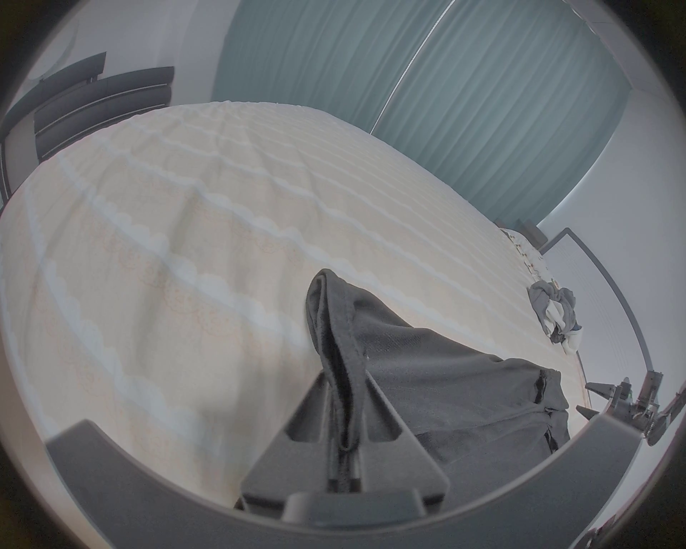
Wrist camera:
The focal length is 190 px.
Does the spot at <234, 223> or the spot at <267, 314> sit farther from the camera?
The spot at <234, 223>
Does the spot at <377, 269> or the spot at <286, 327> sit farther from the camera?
The spot at <377, 269>
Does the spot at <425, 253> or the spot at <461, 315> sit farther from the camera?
The spot at <425, 253>
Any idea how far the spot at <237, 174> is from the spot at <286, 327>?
0.183m
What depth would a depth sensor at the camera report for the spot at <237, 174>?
0.180m
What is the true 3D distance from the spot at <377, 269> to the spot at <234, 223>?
0.140m
